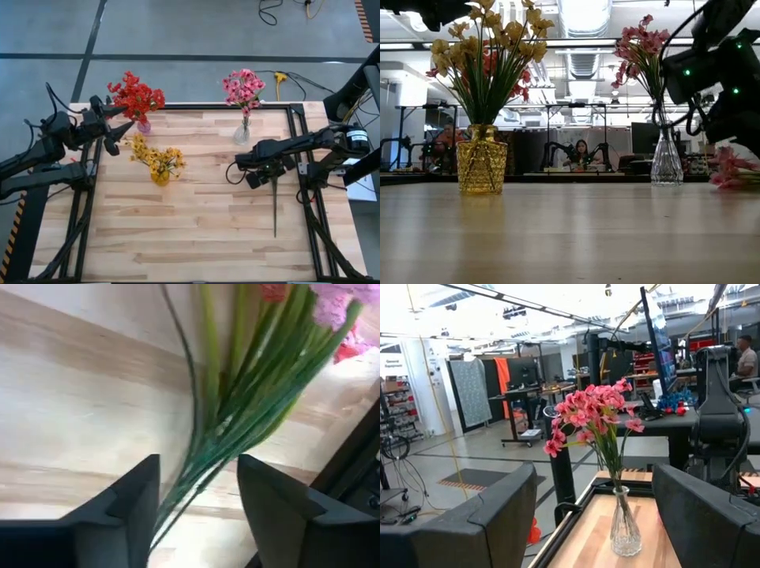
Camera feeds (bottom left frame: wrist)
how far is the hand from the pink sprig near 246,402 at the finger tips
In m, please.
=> 0.042 m.
